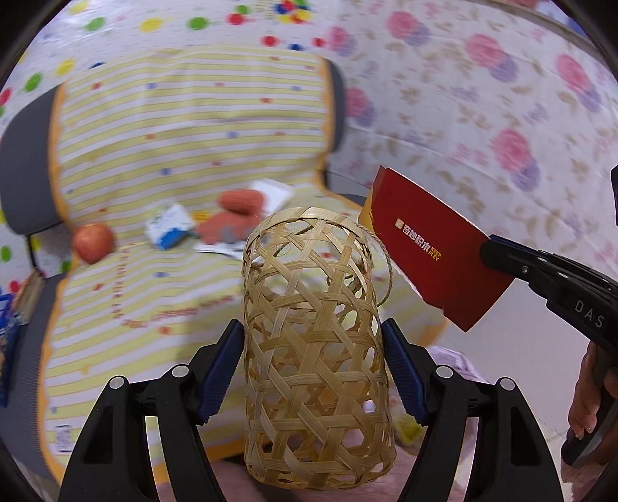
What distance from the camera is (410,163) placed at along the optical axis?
1.974 ft

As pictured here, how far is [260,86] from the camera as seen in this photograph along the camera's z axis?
360mm

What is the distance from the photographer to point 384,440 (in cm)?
7.4

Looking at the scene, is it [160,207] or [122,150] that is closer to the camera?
[122,150]

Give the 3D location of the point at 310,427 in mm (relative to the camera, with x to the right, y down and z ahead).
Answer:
(0, 56, 67)

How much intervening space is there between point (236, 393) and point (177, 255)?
0.216m

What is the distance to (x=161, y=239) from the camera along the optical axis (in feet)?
0.966

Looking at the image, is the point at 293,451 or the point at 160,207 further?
the point at 160,207

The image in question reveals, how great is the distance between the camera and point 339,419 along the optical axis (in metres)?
0.069

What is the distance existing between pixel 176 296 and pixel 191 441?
0.712ft

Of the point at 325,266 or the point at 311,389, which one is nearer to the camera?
the point at 311,389

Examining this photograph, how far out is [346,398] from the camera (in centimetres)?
7.5

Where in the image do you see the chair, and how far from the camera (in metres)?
(185, 128), 0.312 metres

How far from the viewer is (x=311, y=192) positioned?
536 millimetres

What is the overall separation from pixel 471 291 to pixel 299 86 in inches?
19.12

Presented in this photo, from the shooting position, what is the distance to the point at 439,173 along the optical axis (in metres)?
0.547

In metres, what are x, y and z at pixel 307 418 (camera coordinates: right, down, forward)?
(-0.001, 0.054, 0.070)

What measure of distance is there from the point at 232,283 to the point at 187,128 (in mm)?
283
